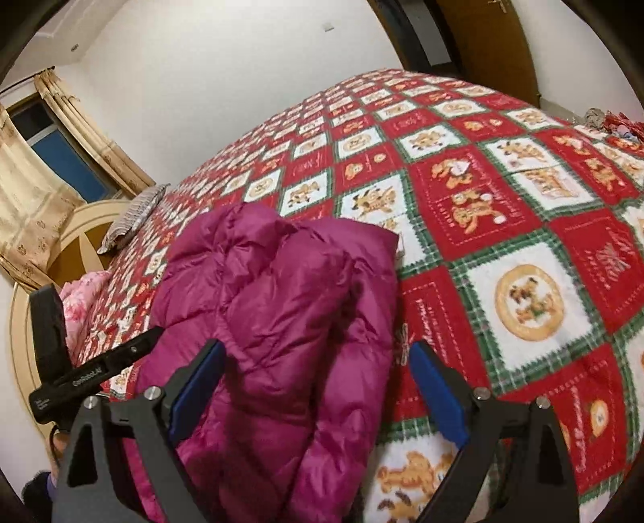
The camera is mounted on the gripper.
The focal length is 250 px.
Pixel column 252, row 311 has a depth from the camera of 13.4 centimetres.
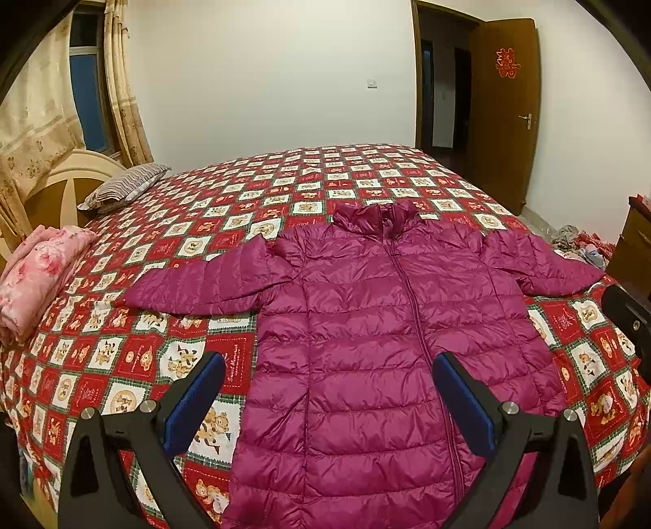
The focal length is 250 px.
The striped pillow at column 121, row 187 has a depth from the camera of 92.1 centimetres.
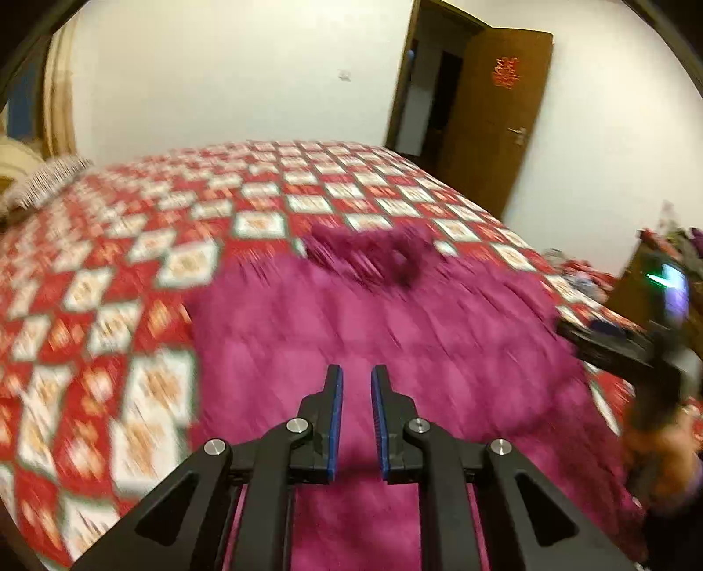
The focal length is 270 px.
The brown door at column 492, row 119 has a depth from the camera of 171.0 centimetres.
